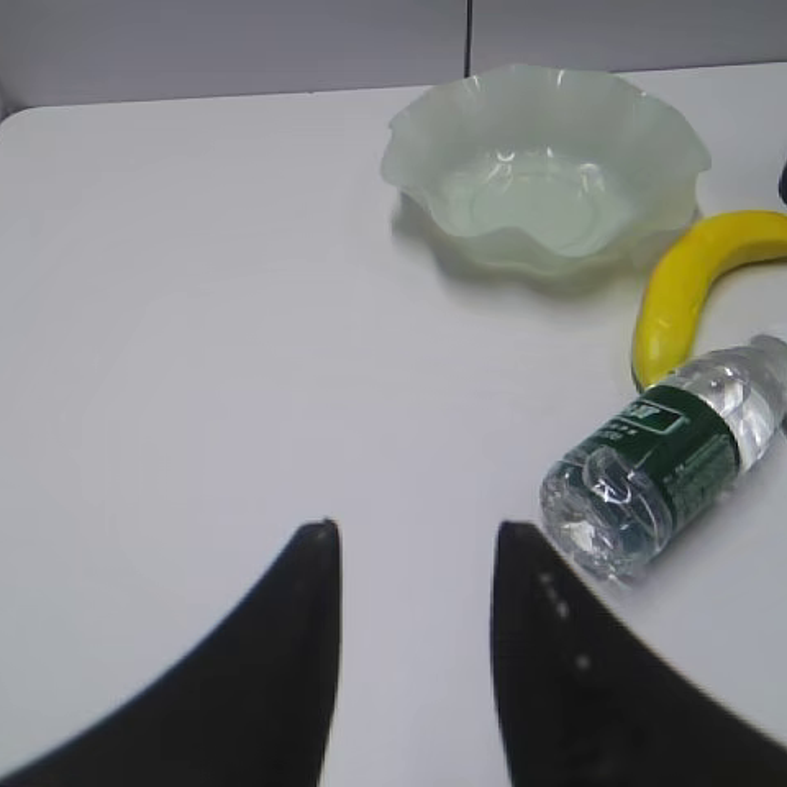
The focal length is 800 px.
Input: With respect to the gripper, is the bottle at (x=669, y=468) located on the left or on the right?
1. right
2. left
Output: 1.
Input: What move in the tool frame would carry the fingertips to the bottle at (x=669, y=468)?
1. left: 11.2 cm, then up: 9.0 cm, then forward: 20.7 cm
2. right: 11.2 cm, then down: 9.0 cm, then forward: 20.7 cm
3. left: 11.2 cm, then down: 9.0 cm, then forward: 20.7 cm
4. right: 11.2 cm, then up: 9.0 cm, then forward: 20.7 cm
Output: 2.
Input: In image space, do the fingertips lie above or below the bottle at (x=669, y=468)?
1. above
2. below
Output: 2.
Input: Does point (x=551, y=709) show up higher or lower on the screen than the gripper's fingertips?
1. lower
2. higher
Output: 1.
